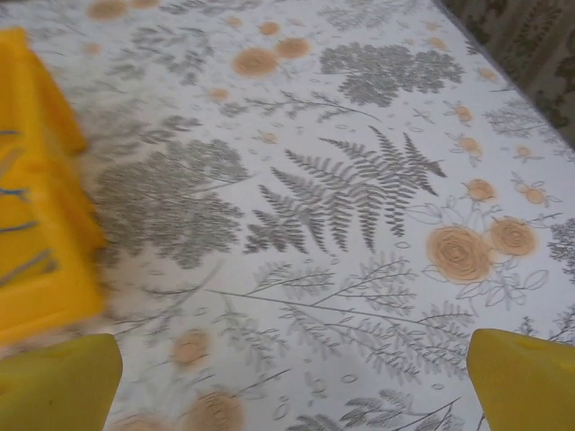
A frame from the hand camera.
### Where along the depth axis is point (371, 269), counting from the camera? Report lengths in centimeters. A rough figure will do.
22 cm

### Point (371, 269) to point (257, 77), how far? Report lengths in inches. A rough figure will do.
8 in

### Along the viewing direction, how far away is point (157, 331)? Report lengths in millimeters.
199 mm

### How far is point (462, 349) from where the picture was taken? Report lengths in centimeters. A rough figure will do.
20 cm

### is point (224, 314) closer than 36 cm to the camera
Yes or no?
Yes

